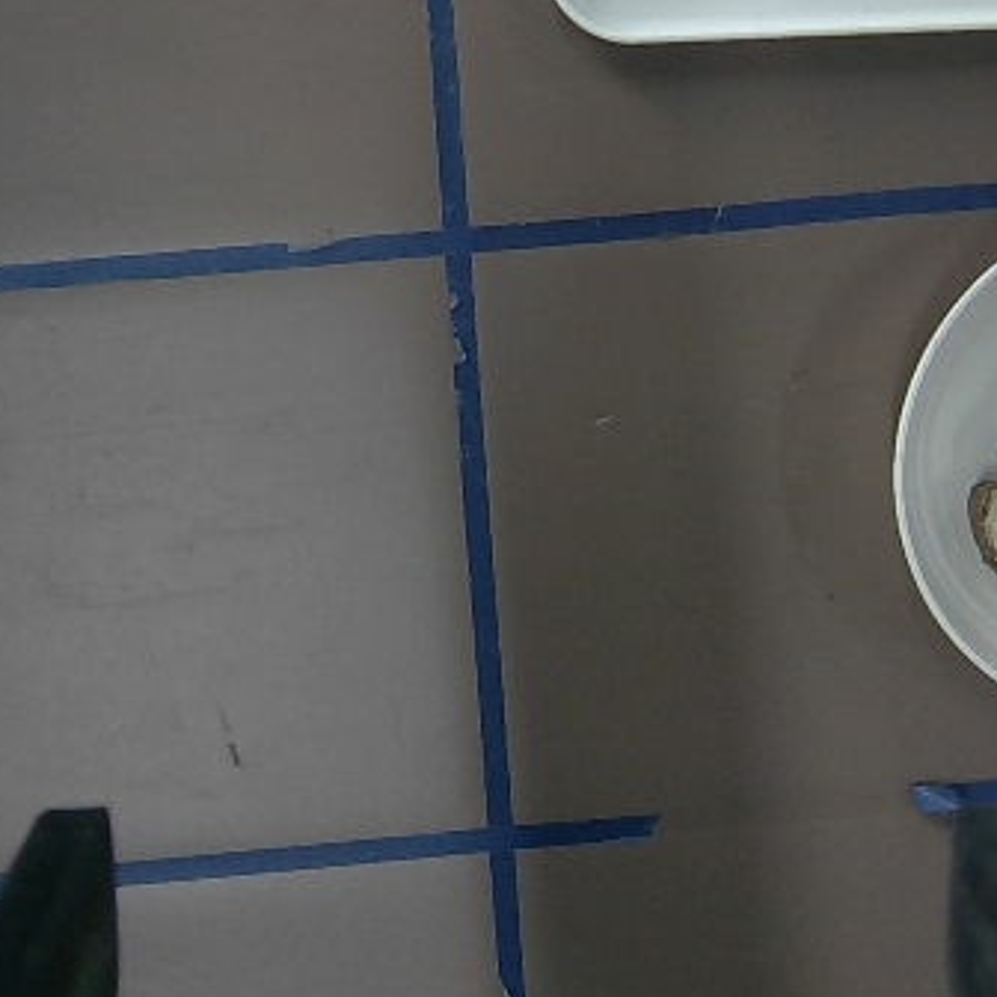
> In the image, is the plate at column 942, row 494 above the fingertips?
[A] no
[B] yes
B
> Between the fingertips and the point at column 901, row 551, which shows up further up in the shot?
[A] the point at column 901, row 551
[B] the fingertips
A
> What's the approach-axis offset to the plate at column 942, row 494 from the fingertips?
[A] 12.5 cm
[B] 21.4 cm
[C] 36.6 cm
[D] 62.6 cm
C
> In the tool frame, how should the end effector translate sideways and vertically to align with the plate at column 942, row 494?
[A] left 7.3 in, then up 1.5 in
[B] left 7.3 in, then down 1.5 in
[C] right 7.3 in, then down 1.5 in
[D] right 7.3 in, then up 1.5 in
C
